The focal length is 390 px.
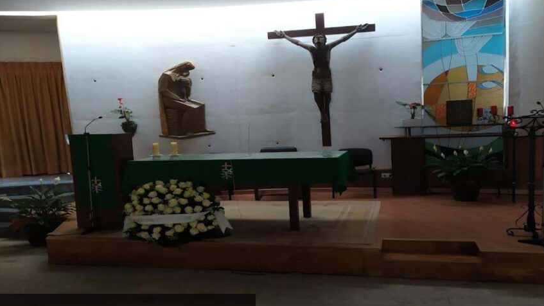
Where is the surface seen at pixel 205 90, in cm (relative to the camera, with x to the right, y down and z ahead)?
(-111, -104, 656)

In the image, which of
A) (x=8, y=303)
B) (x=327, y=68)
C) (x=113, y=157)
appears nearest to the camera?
(x=8, y=303)

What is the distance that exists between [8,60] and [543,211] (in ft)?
28.8

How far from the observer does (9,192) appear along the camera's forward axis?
5.83m

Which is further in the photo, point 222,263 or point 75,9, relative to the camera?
point 75,9

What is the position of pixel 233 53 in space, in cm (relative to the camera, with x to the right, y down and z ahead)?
(-62, -162, 641)

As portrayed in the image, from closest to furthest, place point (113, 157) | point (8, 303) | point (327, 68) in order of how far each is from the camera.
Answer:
point (8, 303), point (113, 157), point (327, 68)

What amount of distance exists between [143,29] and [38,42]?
271 centimetres

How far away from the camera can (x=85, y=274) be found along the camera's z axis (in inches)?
139

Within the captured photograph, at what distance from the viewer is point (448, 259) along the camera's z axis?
3.04m

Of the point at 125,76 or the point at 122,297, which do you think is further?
the point at 125,76

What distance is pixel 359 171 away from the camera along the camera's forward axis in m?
5.35

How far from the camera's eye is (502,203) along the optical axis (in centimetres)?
459

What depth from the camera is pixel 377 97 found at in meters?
5.98

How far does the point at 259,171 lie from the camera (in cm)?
356

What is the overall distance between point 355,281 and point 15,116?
24.5 feet

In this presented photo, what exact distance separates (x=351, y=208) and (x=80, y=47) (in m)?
5.25

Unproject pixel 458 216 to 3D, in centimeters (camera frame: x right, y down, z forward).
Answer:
(194, 66, 404)

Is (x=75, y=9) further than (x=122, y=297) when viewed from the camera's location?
Yes

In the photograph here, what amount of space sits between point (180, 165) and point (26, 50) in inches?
236

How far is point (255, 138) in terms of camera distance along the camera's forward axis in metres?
6.45

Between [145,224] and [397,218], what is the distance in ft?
8.18

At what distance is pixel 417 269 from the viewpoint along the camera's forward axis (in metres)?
3.05
